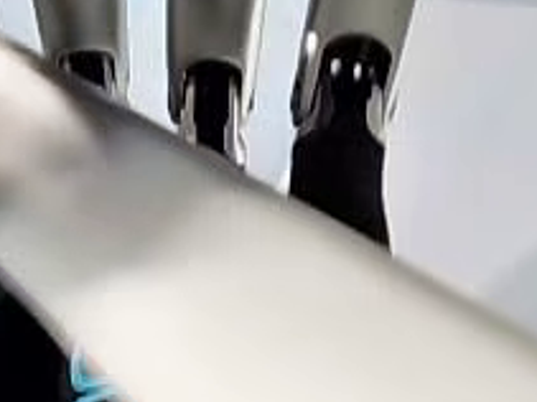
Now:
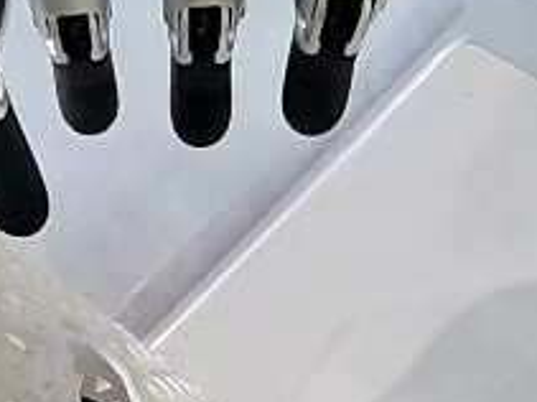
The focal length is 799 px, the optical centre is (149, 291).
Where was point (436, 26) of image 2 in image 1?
hidden
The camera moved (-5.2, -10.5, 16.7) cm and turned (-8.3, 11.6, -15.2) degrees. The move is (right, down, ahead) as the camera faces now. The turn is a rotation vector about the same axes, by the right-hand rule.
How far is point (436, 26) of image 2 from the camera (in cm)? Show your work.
In image 1: hidden, so can't triangulate
Estimated depth: about 47.8 cm
